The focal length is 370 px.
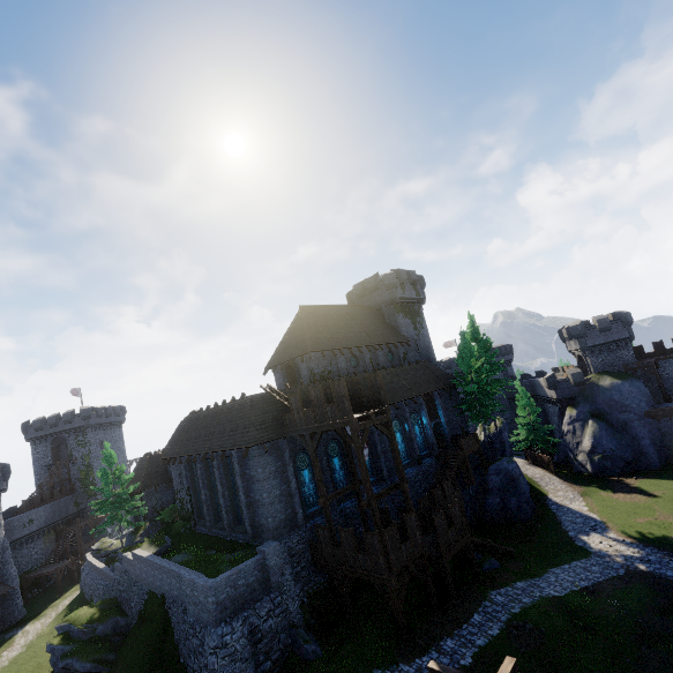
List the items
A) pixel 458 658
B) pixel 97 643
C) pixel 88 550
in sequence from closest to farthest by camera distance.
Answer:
pixel 458 658 < pixel 97 643 < pixel 88 550

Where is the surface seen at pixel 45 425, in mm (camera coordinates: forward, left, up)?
(59904, 48219, -14860)

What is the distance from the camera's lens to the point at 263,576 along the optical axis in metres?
20.3

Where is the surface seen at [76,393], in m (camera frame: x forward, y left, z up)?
(61.38, 43.96, -9.71)

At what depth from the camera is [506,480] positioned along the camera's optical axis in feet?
114

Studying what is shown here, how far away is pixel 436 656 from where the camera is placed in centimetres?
1692

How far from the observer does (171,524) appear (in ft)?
115

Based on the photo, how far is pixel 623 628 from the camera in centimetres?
1913

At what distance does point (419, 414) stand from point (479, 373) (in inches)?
317

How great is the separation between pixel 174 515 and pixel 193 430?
10.5m

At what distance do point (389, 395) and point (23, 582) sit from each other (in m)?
49.4

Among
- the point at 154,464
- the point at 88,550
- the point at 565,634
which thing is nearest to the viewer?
the point at 565,634

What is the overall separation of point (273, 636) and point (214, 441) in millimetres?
12467

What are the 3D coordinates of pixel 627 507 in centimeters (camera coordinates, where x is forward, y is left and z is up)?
(3345, -2611, -1543)

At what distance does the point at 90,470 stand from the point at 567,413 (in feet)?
236

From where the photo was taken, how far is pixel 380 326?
4243 cm

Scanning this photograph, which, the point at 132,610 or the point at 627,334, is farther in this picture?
the point at 627,334

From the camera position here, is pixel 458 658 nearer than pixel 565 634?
Yes

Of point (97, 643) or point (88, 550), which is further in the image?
point (88, 550)

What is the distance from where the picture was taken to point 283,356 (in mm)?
35057

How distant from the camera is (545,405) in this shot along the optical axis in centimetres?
5941

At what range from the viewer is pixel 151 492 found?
39.4 meters

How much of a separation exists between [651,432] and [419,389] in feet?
90.5
